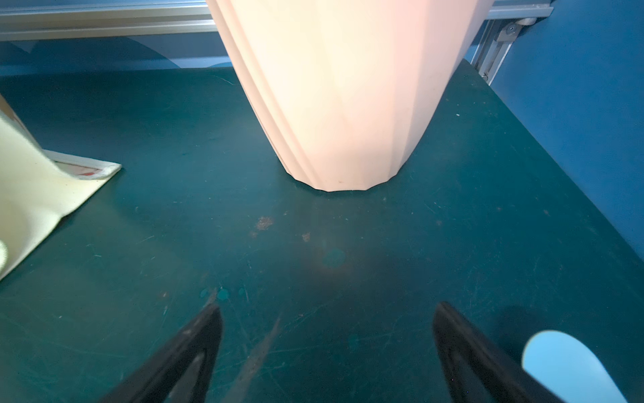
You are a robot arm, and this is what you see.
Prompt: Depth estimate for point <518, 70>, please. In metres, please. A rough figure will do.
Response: About 0.34 metres

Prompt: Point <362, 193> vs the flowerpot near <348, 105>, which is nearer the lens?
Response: The flowerpot near <348, 105>

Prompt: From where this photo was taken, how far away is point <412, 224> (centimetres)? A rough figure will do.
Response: About 20 centimetres

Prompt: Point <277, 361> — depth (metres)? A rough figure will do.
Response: About 0.14 metres

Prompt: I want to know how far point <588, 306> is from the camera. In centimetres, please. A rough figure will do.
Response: About 16 centimetres

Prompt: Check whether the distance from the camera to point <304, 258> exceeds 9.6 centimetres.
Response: Yes

